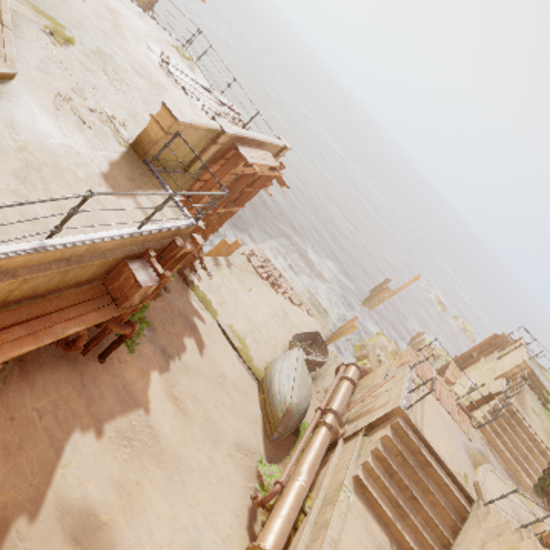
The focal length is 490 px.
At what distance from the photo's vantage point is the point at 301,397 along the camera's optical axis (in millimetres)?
15470

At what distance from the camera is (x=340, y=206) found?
7001 cm

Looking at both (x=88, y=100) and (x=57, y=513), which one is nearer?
(x=57, y=513)

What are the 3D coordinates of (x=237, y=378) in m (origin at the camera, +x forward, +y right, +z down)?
(15.05, -1.21, 3.10)

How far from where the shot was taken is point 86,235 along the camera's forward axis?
267 inches

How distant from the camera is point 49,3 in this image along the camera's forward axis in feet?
37.6

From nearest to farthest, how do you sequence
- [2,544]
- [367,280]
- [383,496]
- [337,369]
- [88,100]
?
1. [2,544]
2. [88,100]
3. [383,496]
4. [337,369]
5. [367,280]

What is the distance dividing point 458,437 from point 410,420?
3.46 meters

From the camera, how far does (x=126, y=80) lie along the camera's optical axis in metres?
12.2

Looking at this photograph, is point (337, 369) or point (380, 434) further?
point (337, 369)

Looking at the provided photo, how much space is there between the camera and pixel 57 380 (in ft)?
27.7

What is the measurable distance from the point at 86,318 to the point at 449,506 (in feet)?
36.9

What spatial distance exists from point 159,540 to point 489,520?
8.62 m

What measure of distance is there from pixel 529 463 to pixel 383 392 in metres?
7.31

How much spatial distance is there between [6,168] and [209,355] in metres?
9.11

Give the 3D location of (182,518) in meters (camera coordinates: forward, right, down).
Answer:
(9.68, -1.85, 4.69)

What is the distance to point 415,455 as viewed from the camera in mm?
14098

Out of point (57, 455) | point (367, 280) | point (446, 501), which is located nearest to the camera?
point (57, 455)

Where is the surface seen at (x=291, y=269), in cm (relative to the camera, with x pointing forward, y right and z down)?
(3446, 95, -46)

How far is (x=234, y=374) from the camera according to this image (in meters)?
15.1

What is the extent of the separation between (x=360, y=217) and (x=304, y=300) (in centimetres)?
4733

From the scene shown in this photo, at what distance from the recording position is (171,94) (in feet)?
47.5
